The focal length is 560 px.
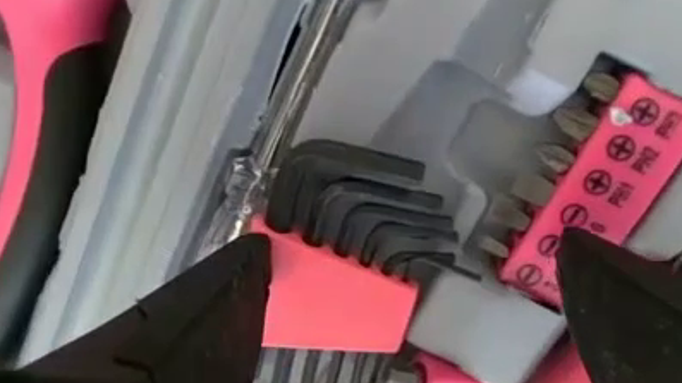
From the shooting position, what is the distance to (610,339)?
86 mm

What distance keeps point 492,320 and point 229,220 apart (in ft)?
0.190

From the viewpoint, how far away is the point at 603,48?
9.6 centimetres

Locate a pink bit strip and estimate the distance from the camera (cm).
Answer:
[603, 172], 10.3 cm

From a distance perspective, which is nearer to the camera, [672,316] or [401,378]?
[672,316]

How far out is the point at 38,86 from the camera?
0.367 feet

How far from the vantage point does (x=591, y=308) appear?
9.2 cm

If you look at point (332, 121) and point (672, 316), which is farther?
point (332, 121)

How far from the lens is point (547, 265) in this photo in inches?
4.30

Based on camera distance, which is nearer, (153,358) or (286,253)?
(153,358)

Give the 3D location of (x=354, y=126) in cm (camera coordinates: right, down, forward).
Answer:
(0.3, -1.3, 11.0)

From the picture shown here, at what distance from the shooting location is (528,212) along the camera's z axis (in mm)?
111

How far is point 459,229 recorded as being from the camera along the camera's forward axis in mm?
115

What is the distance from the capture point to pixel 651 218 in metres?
0.105

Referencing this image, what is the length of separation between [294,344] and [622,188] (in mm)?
70

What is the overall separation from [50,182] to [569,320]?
10.7 cm

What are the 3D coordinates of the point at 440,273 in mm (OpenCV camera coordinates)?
(20, 16, 110)

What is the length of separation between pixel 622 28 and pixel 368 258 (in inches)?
2.46
